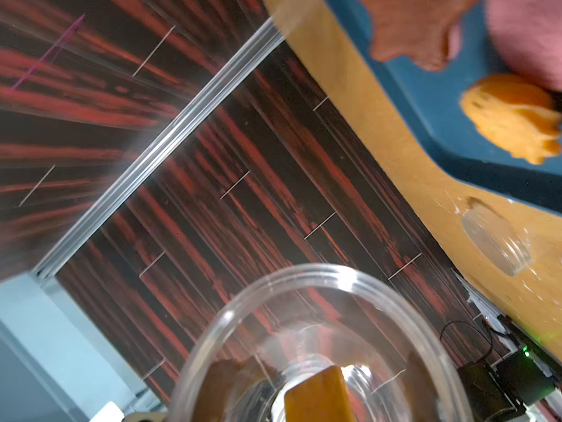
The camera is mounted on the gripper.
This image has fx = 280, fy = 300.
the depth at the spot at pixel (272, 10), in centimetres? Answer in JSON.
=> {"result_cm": 53.0}
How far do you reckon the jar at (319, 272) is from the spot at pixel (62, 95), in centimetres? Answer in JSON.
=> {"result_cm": 54.9}
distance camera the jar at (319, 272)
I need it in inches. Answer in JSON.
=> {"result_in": 2.9}
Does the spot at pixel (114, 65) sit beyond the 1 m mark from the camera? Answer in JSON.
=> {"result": false}
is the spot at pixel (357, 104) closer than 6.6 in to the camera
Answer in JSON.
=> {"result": false}
